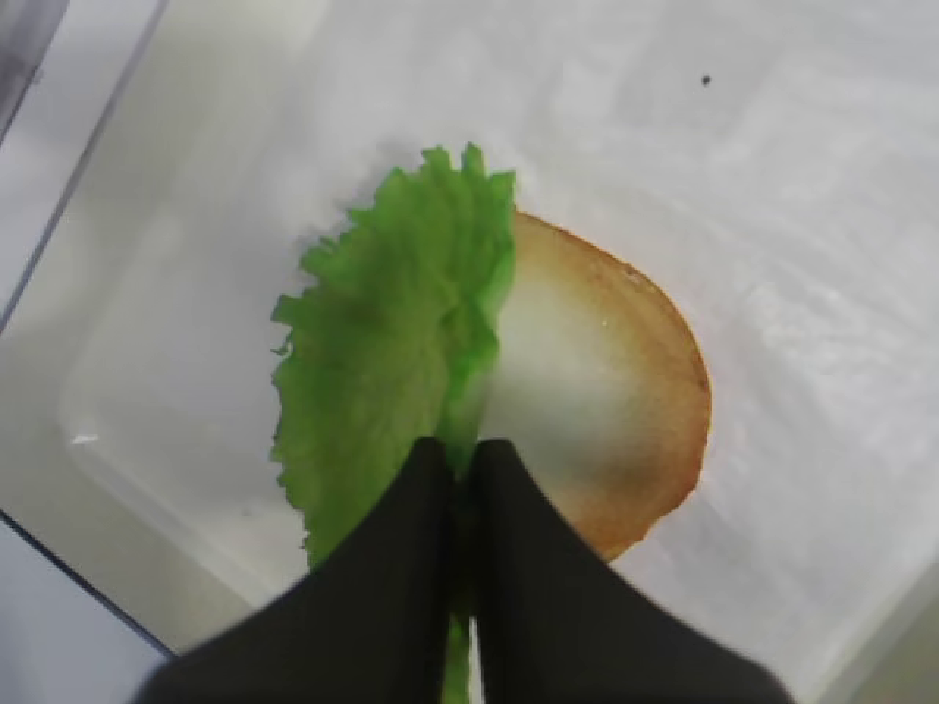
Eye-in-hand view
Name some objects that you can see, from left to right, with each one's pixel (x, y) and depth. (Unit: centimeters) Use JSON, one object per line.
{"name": "bread bun", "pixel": [600, 385], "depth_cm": 17.2}
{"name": "white parchment paper", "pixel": [773, 167], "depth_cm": 17.6}
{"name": "white tray", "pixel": [775, 169], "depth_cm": 17.6}

